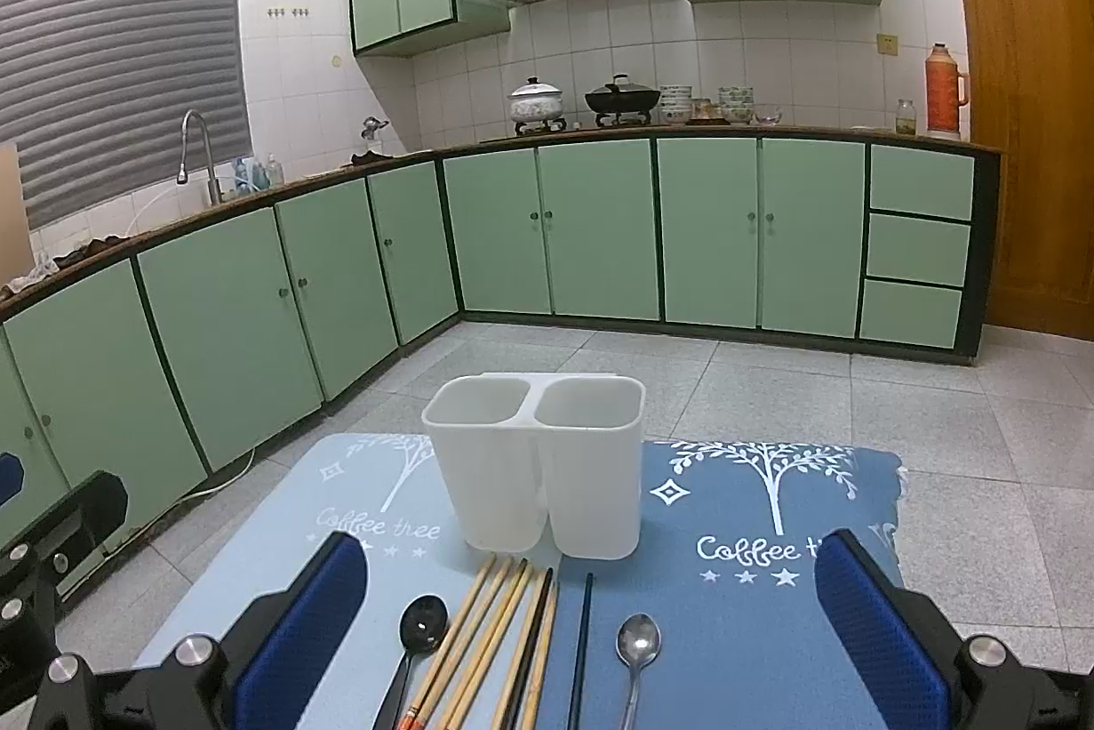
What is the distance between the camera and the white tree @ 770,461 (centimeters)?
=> roughly 48.9cm
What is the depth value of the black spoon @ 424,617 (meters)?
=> roughly 0.342m
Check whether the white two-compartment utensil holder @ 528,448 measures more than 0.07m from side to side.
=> yes
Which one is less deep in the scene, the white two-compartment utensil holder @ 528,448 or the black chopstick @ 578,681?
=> the black chopstick
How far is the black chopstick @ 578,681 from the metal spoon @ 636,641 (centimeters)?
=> roughly 4.8cm
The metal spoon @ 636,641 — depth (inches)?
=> roughly 12.8in
